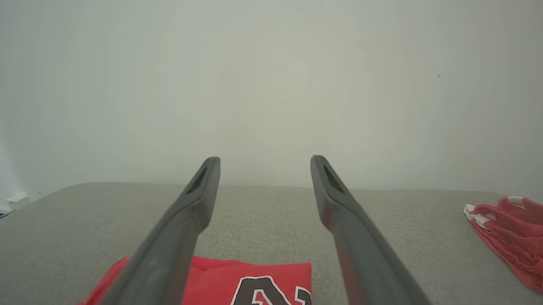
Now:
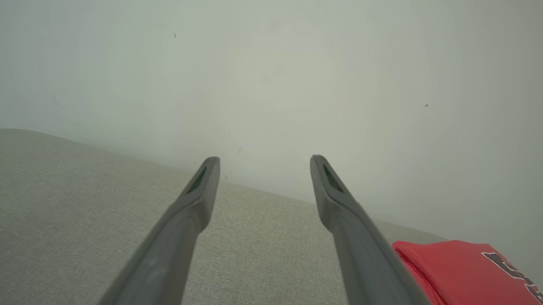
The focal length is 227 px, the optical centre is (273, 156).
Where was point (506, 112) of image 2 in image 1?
[518, 63]
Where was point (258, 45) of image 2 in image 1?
[274, 63]
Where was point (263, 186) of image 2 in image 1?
[304, 186]
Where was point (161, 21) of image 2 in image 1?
[188, 63]
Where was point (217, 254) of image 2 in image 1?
[292, 237]
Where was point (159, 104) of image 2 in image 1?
[199, 134]
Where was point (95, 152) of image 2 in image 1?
[160, 183]
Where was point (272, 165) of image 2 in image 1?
[309, 165]
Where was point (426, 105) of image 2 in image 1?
[439, 76]
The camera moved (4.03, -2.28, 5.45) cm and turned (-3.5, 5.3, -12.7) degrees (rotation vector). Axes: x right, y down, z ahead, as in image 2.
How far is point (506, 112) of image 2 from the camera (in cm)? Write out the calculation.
Same point in image 1: (518, 63)
Lens distortion: too large to triangulate
Estimated depth ≈ 45.0 cm
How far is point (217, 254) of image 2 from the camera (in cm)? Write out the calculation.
Same point in image 1: (292, 237)
Lens distortion: small
Without the rotation = (292, 237) rotated by (3.5, -5.3, 12.7) degrees = (255, 222)
Shift in x = 255 - 217 = 38 px
Pixels from centre = 255 - 273 = -18 px
Depth = (focal length × move right - pixels from centre × move ahead) / shift = (227 × 4.03 - (-18) × 5.45) / 38 = (914.81 - (-98.1)) / 38 = 1012.91 / 38 = 26.7 cm
